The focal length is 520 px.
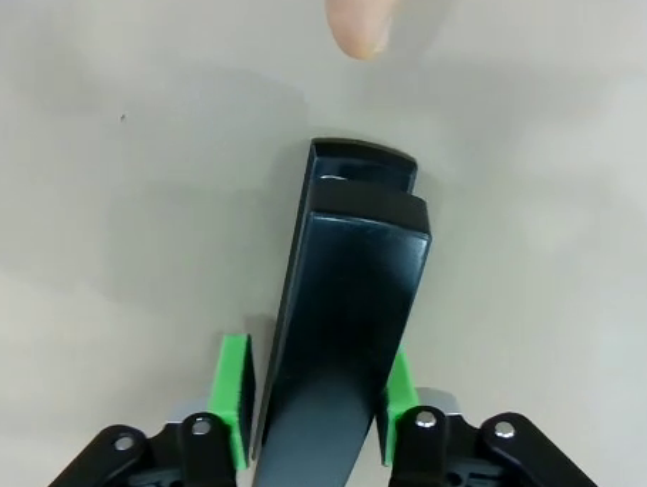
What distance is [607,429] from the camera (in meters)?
0.188

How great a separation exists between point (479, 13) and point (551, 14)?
0.96 inches

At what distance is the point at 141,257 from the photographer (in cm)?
16.5

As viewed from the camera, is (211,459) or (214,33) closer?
(211,459)

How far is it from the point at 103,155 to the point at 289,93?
6.4 cm

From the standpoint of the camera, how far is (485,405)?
182mm

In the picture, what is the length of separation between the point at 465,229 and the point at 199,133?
89mm

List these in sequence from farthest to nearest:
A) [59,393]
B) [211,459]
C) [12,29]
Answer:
1. [59,393]
2. [12,29]
3. [211,459]

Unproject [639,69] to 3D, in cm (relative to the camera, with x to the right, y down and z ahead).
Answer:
(10.8, -5.7, 14.6)

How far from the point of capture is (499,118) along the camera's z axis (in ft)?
0.498

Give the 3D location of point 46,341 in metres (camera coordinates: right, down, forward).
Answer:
(-0.105, 0.038, 0.175)

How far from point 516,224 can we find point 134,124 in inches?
5.00

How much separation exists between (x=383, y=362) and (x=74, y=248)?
114mm

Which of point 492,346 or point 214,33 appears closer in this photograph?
point 214,33

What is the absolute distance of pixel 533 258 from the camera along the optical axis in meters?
0.165

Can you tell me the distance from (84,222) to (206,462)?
10.1 centimetres

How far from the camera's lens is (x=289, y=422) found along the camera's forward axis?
122 mm

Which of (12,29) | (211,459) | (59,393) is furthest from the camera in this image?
(59,393)

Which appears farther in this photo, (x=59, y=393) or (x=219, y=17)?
(x=59, y=393)

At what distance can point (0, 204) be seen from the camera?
16.0cm

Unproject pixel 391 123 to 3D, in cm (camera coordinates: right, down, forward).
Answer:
(2.1, -3.6, 15.2)

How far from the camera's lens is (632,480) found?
19.8 cm

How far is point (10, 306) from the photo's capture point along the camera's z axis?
171mm
